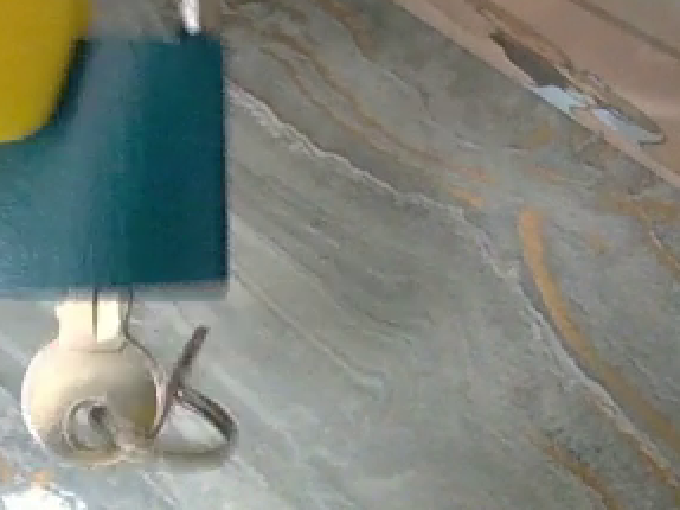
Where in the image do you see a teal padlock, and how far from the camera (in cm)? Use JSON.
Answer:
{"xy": [103, 200], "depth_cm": 8.3}

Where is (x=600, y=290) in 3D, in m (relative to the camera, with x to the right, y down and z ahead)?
(0.035, 0.005, 0.125)

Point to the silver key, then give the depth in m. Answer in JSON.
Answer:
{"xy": [86, 394], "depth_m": 0.097}

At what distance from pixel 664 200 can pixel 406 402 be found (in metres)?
0.045

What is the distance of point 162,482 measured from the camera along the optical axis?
14.2cm

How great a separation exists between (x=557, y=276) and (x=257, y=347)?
0.045 meters

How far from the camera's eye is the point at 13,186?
0.084 metres

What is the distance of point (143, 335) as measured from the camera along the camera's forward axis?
0.478 feet

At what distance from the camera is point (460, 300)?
0.429 feet

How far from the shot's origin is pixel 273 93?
143mm

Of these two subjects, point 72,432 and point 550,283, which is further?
point 550,283

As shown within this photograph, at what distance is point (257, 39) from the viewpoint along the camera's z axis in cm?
14.4

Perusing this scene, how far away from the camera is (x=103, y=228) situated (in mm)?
84

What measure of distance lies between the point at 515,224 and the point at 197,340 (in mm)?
50

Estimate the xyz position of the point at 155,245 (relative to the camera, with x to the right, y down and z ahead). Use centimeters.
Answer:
(-1.7, -0.1, 8.4)

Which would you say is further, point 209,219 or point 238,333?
point 238,333

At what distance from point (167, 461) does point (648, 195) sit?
0.080 meters

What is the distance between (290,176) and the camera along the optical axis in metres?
0.141
